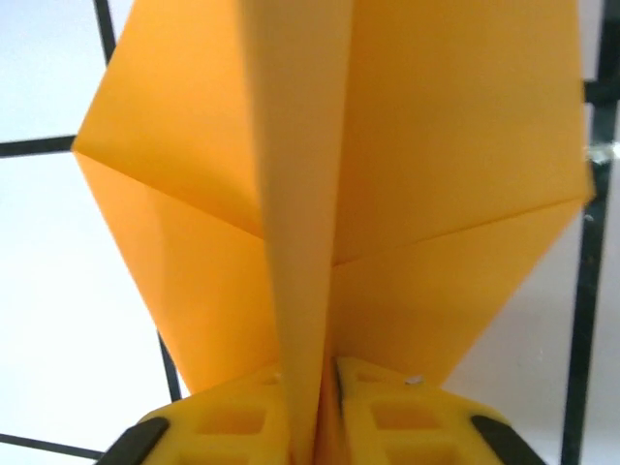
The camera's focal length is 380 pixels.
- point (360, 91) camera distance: 8 cm
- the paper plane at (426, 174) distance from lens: 8 cm
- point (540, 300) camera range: 8 cm
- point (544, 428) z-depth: 8 cm
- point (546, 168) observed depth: 7 cm
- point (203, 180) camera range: 9 cm
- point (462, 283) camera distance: 8 cm
